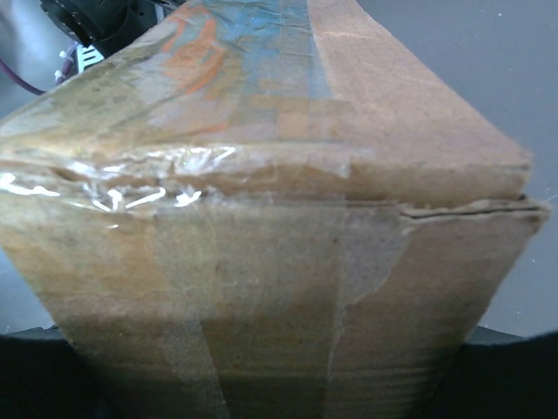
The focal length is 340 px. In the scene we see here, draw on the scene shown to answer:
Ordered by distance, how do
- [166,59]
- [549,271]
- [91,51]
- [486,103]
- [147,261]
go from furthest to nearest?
[91,51], [486,103], [549,271], [166,59], [147,261]

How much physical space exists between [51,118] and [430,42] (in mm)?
423

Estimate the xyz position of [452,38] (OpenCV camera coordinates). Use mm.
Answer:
(192, -192, 375)

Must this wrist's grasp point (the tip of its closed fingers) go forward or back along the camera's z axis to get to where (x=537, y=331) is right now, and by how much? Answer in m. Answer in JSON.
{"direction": "forward", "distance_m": 0.157}

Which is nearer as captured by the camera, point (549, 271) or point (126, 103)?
point (126, 103)

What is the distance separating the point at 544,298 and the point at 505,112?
0.615ft

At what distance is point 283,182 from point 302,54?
0.041 metres

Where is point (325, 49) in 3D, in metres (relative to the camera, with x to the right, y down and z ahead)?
(0.011, -0.037, 0.077)

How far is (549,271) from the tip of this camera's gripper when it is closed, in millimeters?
306

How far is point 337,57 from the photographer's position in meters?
0.073

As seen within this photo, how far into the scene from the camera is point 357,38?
0.085m

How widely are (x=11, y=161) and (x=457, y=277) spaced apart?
0.066 metres

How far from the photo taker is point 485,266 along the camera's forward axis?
5.2 cm

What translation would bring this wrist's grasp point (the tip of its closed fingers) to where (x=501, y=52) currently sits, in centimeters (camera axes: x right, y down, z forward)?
(24.3, -19.1, 21.3)

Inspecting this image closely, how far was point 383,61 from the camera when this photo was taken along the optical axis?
7.3 centimetres

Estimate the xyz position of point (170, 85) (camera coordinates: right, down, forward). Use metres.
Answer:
(-0.020, -0.023, 0.061)

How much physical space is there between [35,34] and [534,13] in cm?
63.8

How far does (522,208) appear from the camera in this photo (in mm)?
48

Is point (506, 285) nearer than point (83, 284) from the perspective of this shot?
No

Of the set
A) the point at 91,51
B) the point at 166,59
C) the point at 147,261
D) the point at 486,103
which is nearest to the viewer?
the point at 147,261

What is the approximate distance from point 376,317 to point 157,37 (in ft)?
0.269

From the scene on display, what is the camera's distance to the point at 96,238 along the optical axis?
0.050 metres

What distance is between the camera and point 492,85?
0.357 metres

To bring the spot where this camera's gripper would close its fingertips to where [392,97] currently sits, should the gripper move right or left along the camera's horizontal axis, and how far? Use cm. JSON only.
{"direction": "right", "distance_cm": 2.4}

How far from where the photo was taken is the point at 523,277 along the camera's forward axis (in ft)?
1.040

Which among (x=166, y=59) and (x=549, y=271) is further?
(x=549, y=271)

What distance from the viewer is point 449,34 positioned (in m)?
0.376
